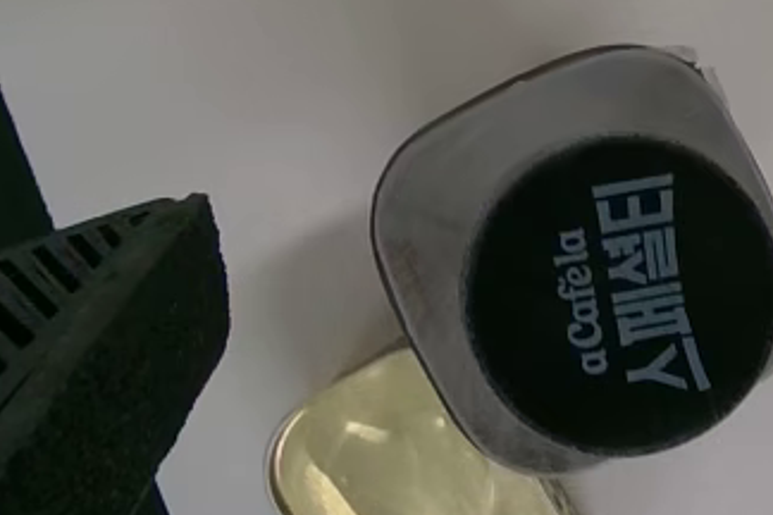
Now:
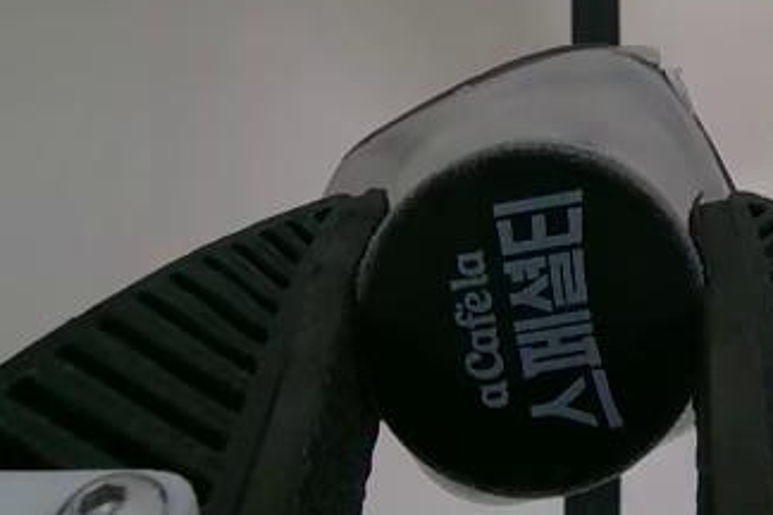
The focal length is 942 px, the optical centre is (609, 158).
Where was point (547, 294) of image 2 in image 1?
moved
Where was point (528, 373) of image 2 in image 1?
moved
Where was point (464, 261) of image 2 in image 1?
moved
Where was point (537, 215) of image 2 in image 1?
moved
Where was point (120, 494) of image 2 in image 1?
on the gripper
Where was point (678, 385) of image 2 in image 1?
on the gripper
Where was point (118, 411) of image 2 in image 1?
on the gripper
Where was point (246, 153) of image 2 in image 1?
out of view
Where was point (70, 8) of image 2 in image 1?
out of view
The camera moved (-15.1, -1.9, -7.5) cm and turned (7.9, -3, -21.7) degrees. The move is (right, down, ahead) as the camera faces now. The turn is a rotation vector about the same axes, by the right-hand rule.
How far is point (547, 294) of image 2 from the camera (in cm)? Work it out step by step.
Same point in image 1: it moved, so can't triangulate
Estimated depth ≈ 9.7 cm
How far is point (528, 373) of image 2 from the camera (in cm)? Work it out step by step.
Same point in image 1: it moved, so can't triangulate
Estimated depth ≈ 9.9 cm
